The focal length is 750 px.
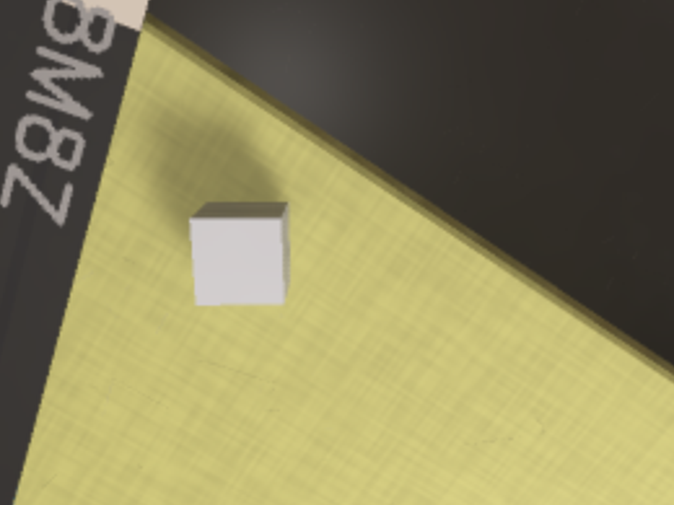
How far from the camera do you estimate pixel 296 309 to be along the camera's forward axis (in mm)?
231

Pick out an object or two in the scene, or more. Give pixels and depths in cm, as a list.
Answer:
- cube (242,252): 20.2 cm

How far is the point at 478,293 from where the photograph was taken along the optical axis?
0.228m

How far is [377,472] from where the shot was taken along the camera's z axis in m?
0.244

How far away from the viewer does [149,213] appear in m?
0.224

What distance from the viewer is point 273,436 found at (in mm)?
242

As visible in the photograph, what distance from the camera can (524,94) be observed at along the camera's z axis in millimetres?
855

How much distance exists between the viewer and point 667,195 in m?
0.880
